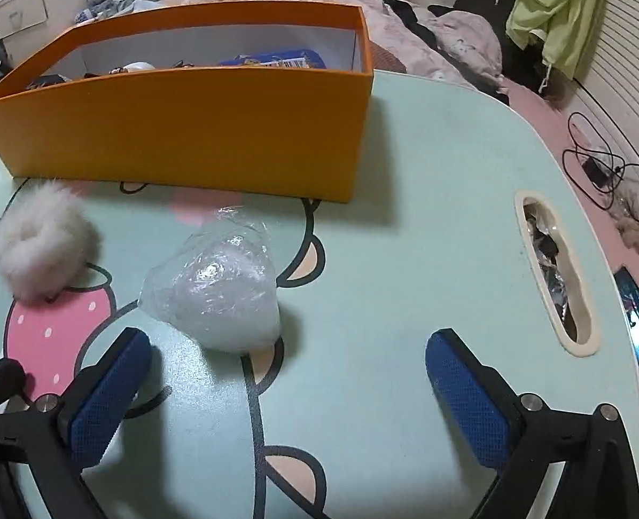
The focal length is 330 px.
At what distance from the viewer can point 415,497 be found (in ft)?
0.28

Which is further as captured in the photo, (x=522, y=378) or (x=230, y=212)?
(x=230, y=212)

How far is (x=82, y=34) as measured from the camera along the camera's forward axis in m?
0.17

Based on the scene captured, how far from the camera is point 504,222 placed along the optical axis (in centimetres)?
15.8

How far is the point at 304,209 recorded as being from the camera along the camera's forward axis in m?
0.15

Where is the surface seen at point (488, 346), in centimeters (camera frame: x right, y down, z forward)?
(7.0, 3.6, 11.9)

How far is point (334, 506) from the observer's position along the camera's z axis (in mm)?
83

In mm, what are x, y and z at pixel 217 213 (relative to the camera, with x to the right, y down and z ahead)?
(-47, -21, 146)

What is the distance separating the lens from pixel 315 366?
0.363ft

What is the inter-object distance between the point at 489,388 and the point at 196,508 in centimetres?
9.4

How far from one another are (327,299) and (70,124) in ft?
0.48

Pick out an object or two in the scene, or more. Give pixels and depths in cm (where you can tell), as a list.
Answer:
- box (192,138): 12.5 cm
- crumpled clear plastic bag (218,292)
- blue packet (275,59): 15.4 cm

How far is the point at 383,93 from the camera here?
22.4cm

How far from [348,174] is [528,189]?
129 mm

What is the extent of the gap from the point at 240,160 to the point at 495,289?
12.8 centimetres

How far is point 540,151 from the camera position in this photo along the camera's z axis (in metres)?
0.21

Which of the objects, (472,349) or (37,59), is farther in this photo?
(37,59)

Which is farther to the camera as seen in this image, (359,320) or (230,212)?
(230,212)
